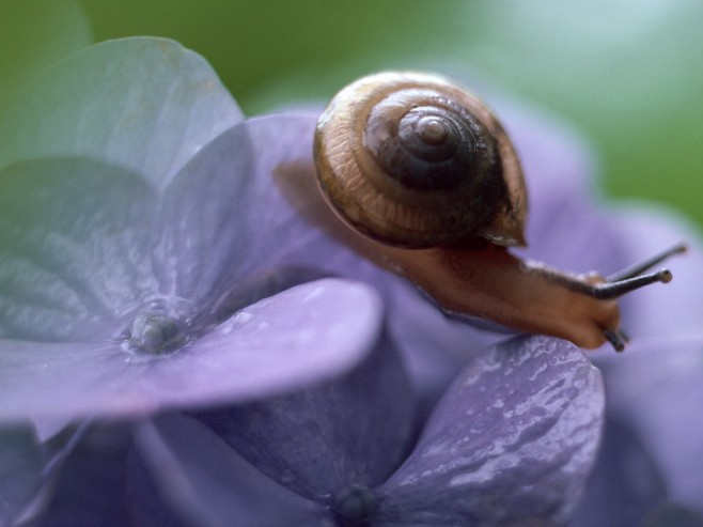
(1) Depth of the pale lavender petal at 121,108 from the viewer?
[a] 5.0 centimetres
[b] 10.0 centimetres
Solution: [b] 10.0 centimetres
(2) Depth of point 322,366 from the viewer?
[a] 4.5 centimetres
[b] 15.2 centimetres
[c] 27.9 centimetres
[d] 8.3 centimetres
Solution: [d] 8.3 centimetres
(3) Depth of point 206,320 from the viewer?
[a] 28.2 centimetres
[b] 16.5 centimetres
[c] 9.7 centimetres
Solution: [c] 9.7 centimetres
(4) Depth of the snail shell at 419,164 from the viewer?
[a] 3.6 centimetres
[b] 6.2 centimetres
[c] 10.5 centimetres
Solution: [c] 10.5 centimetres
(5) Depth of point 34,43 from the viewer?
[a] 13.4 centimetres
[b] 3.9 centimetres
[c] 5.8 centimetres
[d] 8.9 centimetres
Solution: [a] 13.4 centimetres
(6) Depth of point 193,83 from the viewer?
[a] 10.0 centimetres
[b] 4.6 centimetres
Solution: [a] 10.0 centimetres
